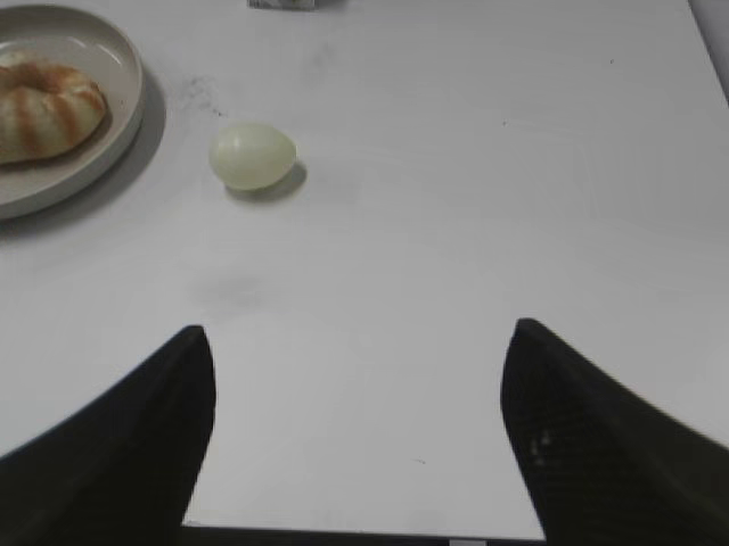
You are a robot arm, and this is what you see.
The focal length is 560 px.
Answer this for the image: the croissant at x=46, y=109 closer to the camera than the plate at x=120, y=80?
Yes

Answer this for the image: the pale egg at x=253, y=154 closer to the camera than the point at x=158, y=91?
Yes

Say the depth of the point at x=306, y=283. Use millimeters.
376

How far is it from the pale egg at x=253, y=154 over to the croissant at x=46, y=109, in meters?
0.153

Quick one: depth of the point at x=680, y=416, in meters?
0.330

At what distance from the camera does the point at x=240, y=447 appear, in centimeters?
32.0

